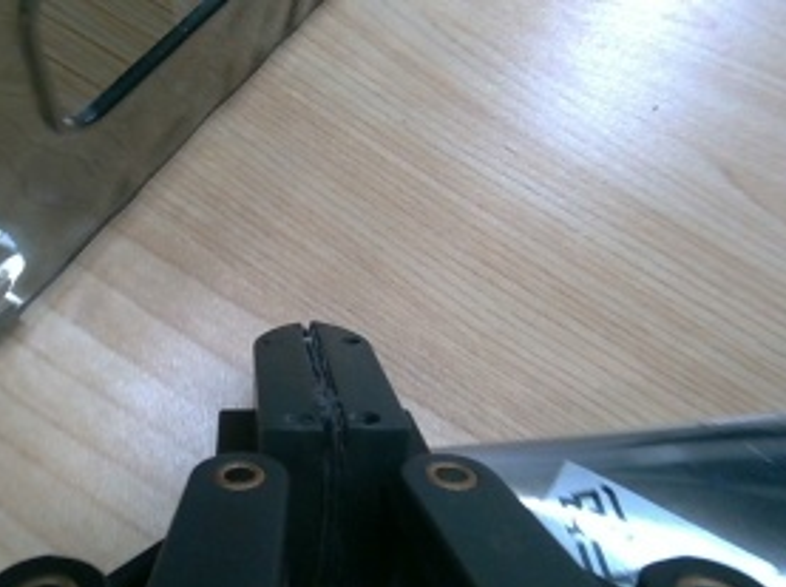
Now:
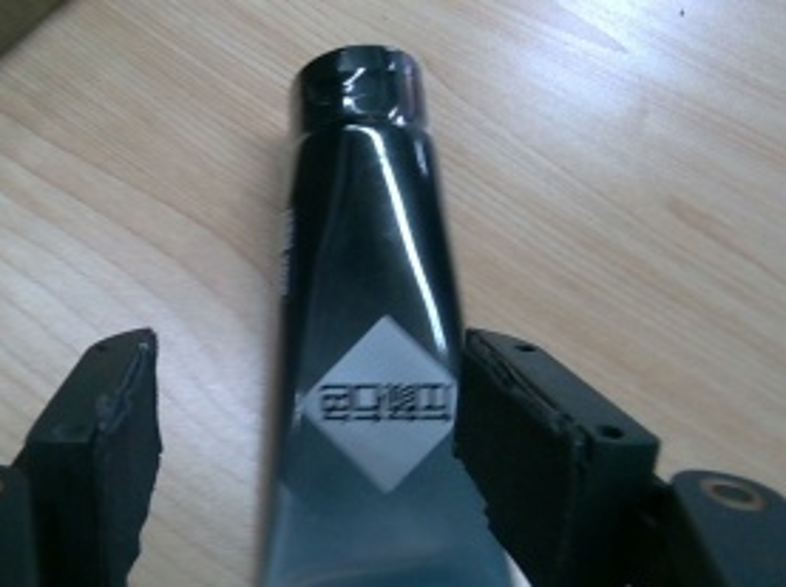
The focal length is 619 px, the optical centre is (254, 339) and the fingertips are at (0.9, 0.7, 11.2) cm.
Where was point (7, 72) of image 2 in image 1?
[163, 195]
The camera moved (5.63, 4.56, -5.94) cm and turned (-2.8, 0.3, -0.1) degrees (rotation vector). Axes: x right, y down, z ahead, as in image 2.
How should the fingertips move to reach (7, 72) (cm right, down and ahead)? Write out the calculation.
Same point in image 1: (163, 195)
Lens distortion: small
Corrected for the turn = (163, 195) rotated by (2.8, -0.3, 0.1) degrees = (159, 162)
Parallax in x = 159 − 7 = 152 px
Pixels from centre = 159 − 254 = -95 px
Depth = (focal length × move right − pixels from centre × move ahead) / parallax = (619 × 5.63 − (-95) × (-5.94)) / 152 = (3484.97 − 564.3) / 152 = 2920.67 / 152 = 19.2 cm
Right of the camera = (x − centre x) × depth / focal length = (7 − 254) × 19.2 / 619 = -7.7 cm
Down from the camera = (y − centre y) × depth / focal length = (72 − 339) × 19.2 / 619 = -8.3 cm
From the fingertips = (right, down, depth) − fingertips = (-7.7, -8.3, 19.2) − (0.9, 0.7, 11.2) = (-8.6, -9.0, 8.0) cm
Between the fingers? no
